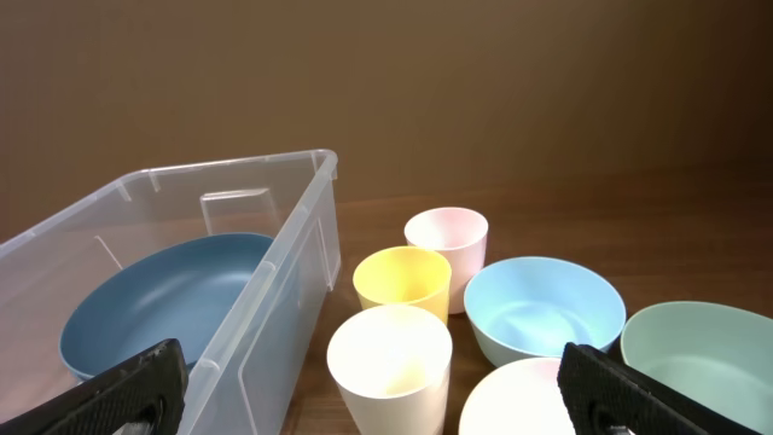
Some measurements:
Input: How far forward is the blue bowl @ (540, 302), measured from the fingertips along where the gripper points?
Output: 226 mm
Input: How far forward is the mint green round bowl @ (696, 344), measured from the fingertips along where the gripper points?
Output: 153 mm
Input: How far forward is the container @ (263, 195), measured from the fingertips along where the gripper points?
Output: 357 mm
Input: Before grasping the blue bowl @ (540, 302), should you move the gripper right? Yes or no?
Output: yes
Input: How much do the fingers need to go left or right to get in line with the container @ (263, 195)?
Output: left 143 mm
